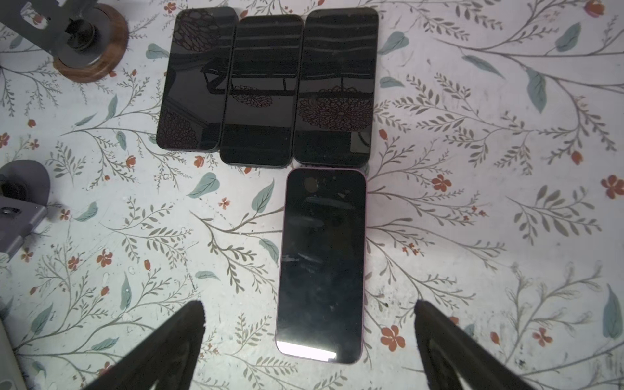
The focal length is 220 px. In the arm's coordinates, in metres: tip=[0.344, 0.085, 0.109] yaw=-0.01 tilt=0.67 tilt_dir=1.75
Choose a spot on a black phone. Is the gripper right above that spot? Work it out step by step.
Black phone: pixel (339, 56)
Going straight down, the gripper lands at: (323, 274)
Error right in the image ~ 0.018 m
Error up in the image ~ 0.188 m
Image right, in the arm's axes = (cos(yaw), sin(yaw)) = (cos(-0.01), sin(-0.01)) = (1.000, -0.010)
Image up, in the arm's axes = (-sin(yaw), cos(yaw)) = (0.010, 1.000)
Move = error right * image right + error up * image up = 0.018 * (1.000, -0.010) + 0.188 * (0.010, 1.000) = (0.020, 0.188) m
New position = tip + move = (0.344, 0.085) + (0.020, 0.188) = (0.364, 0.273) m
Distance to move = sqrt(0.020**2 + 0.188**2) = 0.189 m
Lined up (within 0.02 m)? 0.189 >= 0.02, so no
